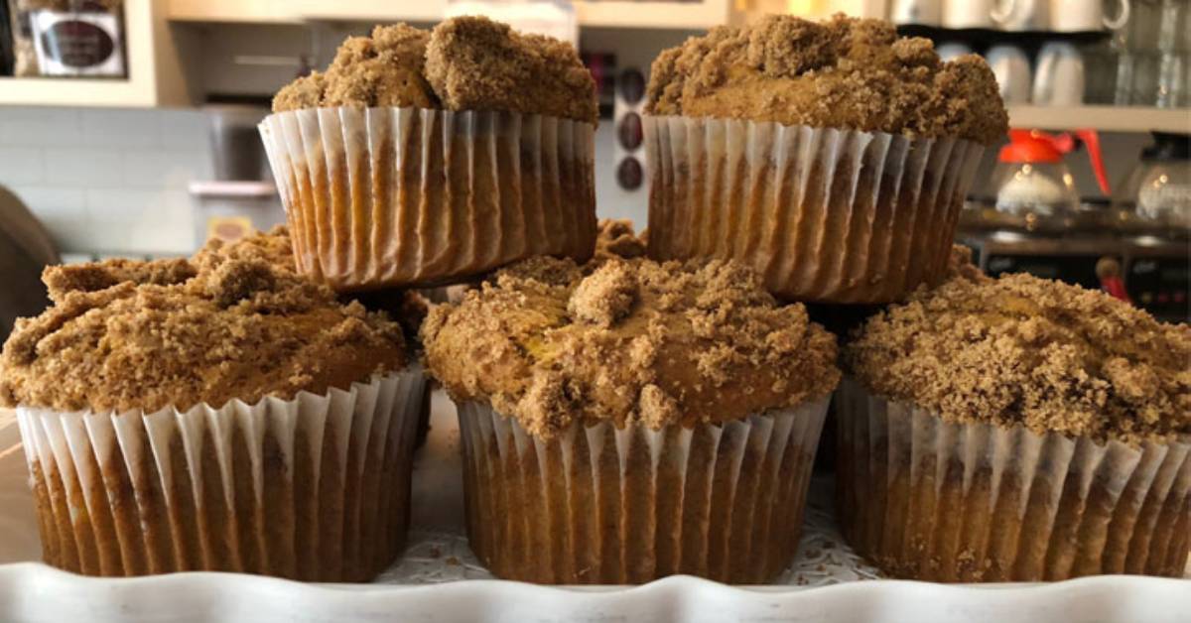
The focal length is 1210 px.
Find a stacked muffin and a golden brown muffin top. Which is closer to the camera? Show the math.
Stacked muffin: at (816, 155), depth ≈ 27.4 cm
Golden brown muffin top: at (629, 343), depth ≈ 23.9 cm
Depths: 23.9 < 27.4
Closer to the camera: golden brown muffin top
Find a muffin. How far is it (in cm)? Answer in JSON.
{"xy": [632, 419], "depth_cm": 23.5}
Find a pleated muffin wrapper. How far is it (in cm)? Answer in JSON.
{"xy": [227, 485], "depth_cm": 24.5}
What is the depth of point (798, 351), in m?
0.249
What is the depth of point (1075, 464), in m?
0.249
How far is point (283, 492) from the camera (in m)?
0.250
